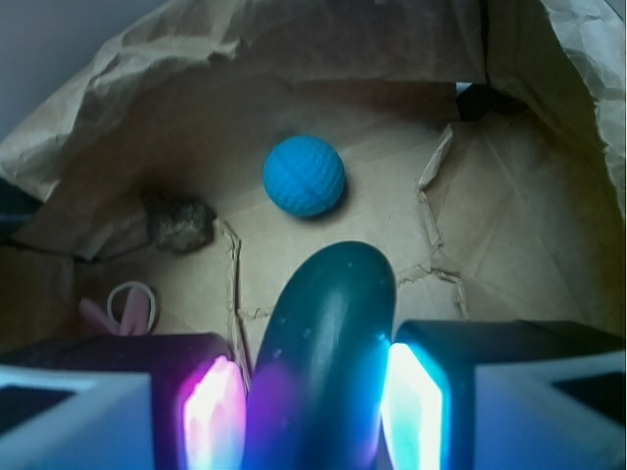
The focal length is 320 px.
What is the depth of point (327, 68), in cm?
13.8
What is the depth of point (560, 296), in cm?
13.9
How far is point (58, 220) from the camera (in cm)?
15.1
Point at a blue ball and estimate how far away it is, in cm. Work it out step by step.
Location: (304, 168)
Edge pixels: (275, 146), (333, 205)
Span in pixels = sqrt((333 - 275)^2 + (205 - 146)^2) = 83 px
Physical span ≈ 4.0 cm
Depth = focal length * physical span / span in pixels = 320 * 4.0 / 83 = 15.4 cm
